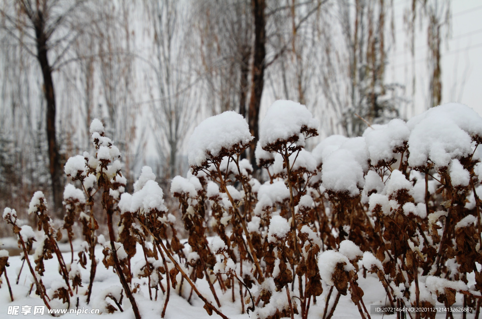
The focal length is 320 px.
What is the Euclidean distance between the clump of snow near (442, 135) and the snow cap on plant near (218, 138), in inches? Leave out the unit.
15.7
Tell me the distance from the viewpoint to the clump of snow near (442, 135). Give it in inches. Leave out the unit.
22.4
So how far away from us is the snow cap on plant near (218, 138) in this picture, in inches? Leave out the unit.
23.6
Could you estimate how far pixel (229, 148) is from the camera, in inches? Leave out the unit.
23.4
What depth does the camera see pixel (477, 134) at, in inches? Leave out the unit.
22.2
